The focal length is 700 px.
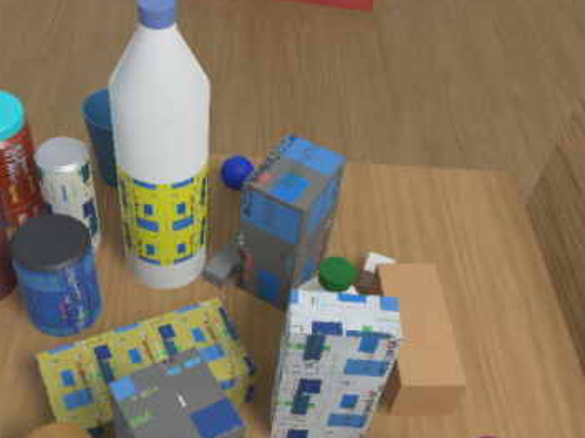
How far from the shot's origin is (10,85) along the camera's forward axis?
201.1cm

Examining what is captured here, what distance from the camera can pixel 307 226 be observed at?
2.207ft

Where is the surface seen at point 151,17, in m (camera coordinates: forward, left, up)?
(0.560, 0.111, 0.158)

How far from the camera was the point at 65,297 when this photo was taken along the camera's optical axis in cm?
65.4

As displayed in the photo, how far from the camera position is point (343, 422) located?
618 millimetres

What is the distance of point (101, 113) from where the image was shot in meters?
0.839

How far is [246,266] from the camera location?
2.417ft

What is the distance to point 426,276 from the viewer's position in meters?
0.734

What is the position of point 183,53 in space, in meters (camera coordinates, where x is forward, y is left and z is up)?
(0.591, 0.091, 0.136)

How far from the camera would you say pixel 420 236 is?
0.857m

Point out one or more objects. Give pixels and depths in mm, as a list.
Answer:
- block (222, 264): 767 mm
- ball (236, 171): 847 mm
